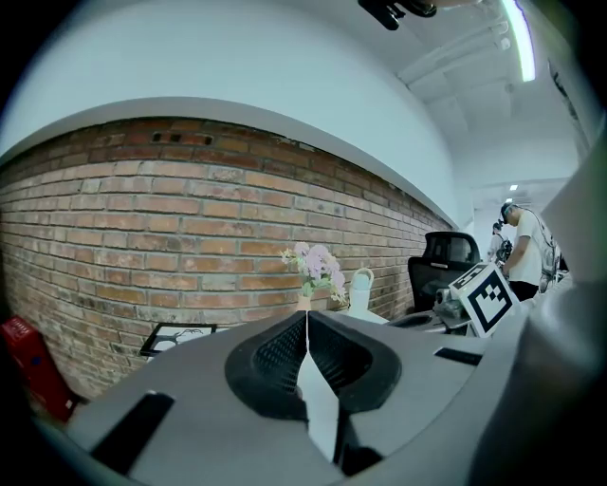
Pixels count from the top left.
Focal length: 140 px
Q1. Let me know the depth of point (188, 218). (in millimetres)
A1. Around 356mm.

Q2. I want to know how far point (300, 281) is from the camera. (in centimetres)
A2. Around 52.2cm.

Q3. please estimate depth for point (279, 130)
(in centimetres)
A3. Around 40.7cm.

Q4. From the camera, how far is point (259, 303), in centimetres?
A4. Around 45.5cm.

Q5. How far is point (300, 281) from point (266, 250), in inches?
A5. Around 6.7in.

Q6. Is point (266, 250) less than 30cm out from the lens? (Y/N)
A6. N.

